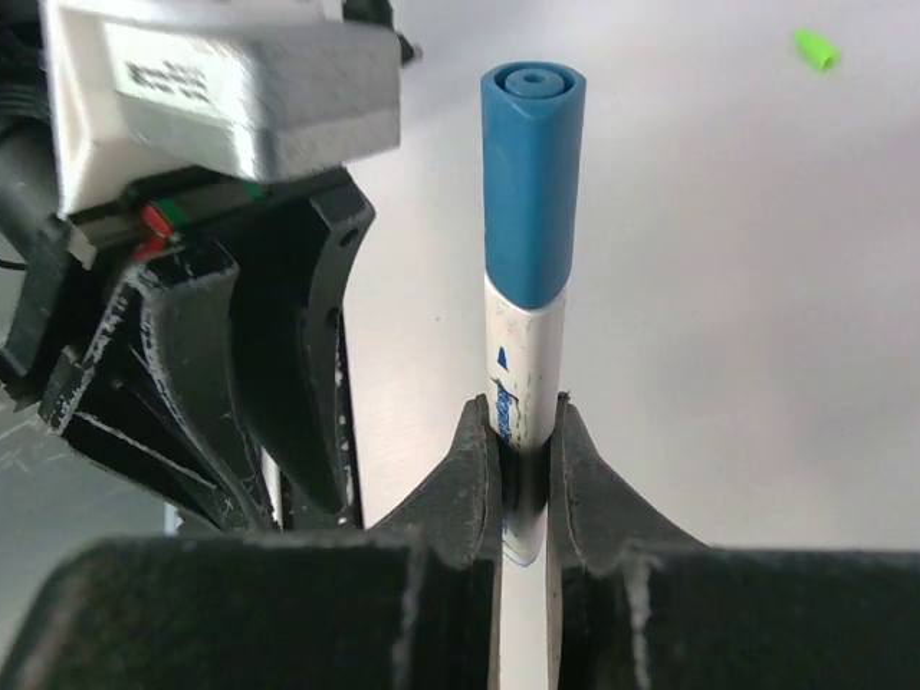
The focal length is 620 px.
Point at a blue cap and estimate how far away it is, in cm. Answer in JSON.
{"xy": [532, 92], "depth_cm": 6.8}
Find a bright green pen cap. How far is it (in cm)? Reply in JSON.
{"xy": [815, 49], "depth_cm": 43.7}
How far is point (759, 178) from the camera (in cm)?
41.5
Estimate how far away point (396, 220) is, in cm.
45.6
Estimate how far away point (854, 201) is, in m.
0.397
